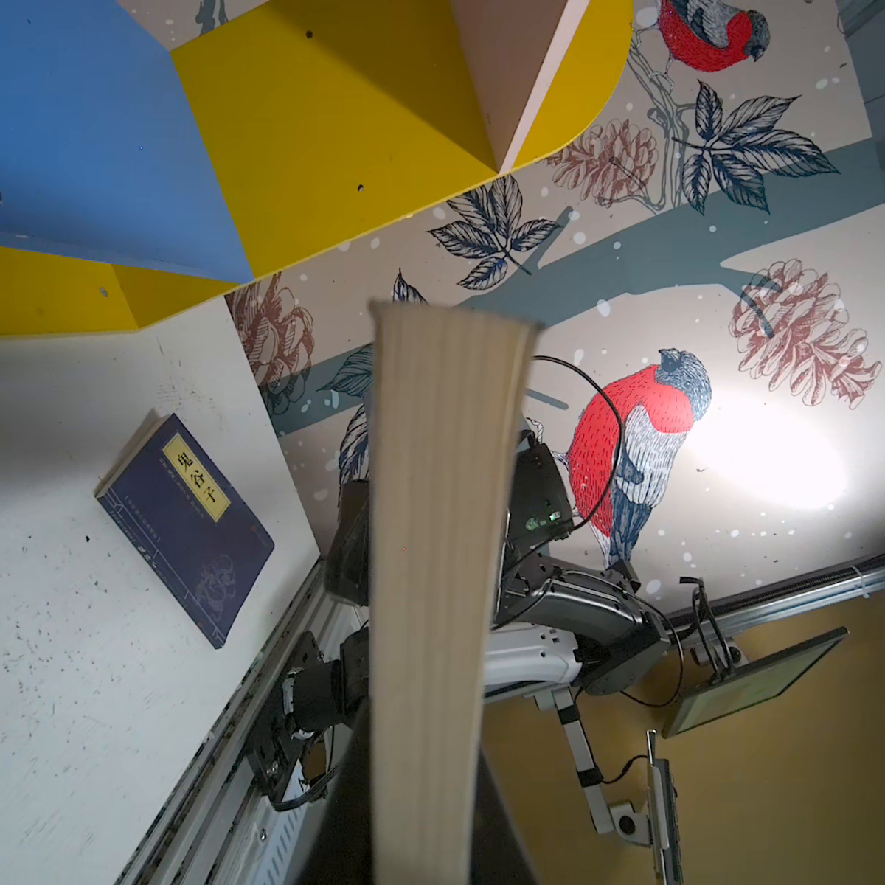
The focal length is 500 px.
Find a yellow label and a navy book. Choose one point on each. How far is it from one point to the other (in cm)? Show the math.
Yellow label: at (178, 453), depth ~ 50.1 cm
Navy book: at (173, 505), depth ~ 47.4 cm
Gap in the image plane ~ 4.6 cm
Depth gap = 50.1 - 47.4 = 2.7 cm
Straight-line distance = sqrt(gap in the image plane**2 + depth gap**2) = sqrt(4.6**2 + 2.7**2) = 5.3 cm
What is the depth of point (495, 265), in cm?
76.4
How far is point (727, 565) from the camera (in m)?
0.816
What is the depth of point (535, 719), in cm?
90.9
